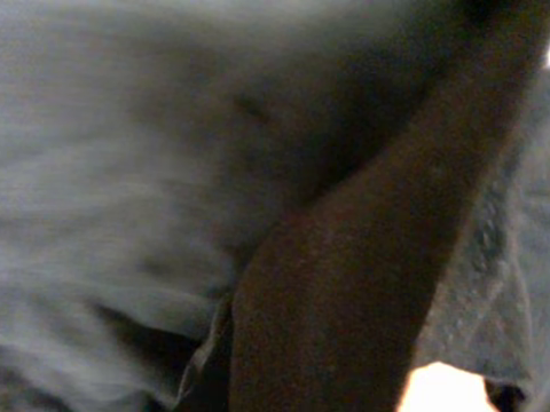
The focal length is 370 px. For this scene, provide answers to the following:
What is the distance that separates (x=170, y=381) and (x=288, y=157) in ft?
0.355

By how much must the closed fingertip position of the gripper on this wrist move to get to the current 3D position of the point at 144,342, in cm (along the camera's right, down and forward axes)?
(-5.3, 2.5, 6.5)

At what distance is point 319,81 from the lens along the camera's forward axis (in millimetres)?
149

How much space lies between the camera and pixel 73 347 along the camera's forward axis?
0.152 meters

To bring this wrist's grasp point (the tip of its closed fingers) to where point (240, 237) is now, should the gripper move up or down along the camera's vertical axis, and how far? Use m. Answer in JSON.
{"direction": "up", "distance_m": 0.022}

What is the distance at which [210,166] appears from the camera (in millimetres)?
149

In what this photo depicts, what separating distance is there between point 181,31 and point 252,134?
4.7 cm

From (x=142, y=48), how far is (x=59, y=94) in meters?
0.035

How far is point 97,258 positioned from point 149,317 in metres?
0.034

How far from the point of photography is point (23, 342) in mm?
151

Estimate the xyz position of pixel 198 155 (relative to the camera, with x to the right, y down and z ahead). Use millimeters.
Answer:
(-31, -20, 147)

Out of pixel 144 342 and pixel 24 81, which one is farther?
pixel 144 342

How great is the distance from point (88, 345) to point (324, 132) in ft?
0.436

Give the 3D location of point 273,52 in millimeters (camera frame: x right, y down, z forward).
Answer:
(-1, -60, 144)

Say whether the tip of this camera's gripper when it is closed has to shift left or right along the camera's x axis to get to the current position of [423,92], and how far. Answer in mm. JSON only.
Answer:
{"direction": "right", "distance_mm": 65}

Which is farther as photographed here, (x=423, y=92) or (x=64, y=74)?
(x=423, y=92)

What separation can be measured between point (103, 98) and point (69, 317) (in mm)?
92

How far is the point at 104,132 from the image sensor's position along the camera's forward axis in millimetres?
139

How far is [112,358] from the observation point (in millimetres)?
155

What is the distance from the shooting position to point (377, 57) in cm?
15.1

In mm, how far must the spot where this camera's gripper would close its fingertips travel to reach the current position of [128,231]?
81

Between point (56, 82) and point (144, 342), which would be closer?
point (56, 82)

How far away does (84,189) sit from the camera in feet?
0.466

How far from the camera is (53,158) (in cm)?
13.8

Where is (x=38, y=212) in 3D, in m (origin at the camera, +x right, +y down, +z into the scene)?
(-0.092, 0.002, 0.140)
